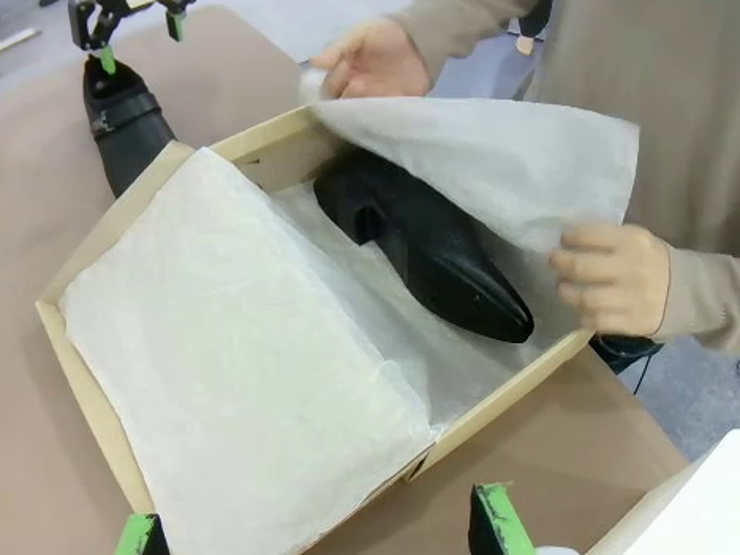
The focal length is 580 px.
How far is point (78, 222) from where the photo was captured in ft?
2.040

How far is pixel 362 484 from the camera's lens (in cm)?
34.2

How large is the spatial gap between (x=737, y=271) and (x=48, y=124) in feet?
2.797

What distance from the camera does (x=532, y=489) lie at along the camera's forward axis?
441mm

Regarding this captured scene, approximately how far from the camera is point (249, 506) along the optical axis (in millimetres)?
369

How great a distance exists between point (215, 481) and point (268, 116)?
0.461m

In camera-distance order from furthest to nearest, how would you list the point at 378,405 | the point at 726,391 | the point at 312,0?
the point at 312,0 > the point at 726,391 > the point at 378,405

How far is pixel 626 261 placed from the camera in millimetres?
359

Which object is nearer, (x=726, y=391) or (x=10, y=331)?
(x=10, y=331)

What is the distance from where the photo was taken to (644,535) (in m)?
0.322

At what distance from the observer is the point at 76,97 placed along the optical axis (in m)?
0.761

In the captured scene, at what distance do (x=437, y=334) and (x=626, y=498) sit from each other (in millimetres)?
224

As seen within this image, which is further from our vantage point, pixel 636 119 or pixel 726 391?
pixel 726 391

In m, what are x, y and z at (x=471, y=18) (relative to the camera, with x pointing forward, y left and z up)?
(0.499, -0.099, 0.242)

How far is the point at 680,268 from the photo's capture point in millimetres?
366

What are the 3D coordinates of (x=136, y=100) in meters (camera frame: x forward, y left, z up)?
(0.629, 0.272, 0.217)

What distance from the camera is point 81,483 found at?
454 mm

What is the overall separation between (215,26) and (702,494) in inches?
33.79

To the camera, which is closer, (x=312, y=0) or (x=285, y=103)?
(x=285, y=103)

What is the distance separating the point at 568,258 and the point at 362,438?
0.592 ft

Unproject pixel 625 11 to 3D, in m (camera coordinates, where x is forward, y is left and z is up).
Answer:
(0.407, -0.211, 0.218)

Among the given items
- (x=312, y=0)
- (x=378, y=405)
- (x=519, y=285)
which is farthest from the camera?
(x=312, y=0)

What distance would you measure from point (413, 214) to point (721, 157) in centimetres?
27.0
